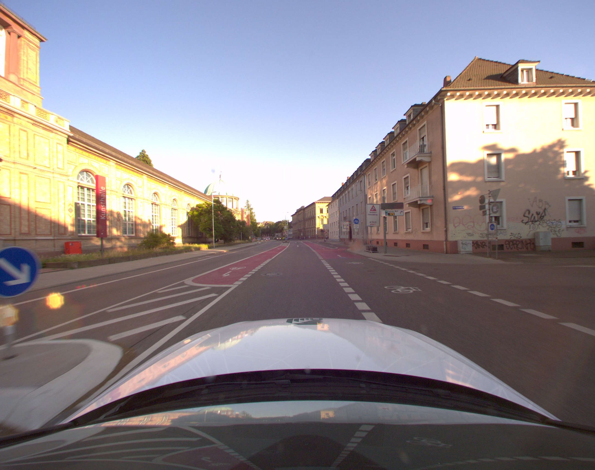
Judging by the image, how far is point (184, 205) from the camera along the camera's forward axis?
37592 mm

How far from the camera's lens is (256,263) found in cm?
1311

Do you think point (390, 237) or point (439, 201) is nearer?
point (439, 201)

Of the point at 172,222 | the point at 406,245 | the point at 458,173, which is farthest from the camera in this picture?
the point at 172,222

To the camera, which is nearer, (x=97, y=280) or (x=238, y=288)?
(x=238, y=288)

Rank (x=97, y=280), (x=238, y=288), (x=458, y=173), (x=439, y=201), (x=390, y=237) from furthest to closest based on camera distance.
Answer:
(x=390, y=237), (x=439, y=201), (x=458, y=173), (x=97, y=280), (x=238, y=288)

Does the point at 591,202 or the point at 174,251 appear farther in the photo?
the point at 174,251

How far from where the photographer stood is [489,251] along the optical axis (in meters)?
13.4

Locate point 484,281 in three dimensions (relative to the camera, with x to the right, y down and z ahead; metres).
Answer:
(5.87, 1.49, 7.13)

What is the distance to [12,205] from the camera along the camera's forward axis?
13.7 meters

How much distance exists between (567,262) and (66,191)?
1258 inches

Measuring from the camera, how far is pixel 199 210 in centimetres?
3853

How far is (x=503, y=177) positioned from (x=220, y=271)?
64.3 ft

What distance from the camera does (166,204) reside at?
104ft

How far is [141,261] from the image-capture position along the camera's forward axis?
54.7 ft

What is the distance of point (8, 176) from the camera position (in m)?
13.6

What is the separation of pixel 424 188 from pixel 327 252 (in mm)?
9921

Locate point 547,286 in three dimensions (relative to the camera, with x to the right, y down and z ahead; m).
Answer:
(6.88, 1.47, 6.23)

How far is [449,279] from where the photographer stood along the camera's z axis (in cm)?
737

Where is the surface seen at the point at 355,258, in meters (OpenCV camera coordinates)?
(3.65, 1.63, 14.99)

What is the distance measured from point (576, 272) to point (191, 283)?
46.9 feet

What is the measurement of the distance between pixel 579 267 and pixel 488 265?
3181 millimetres

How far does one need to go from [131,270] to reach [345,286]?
1189cm
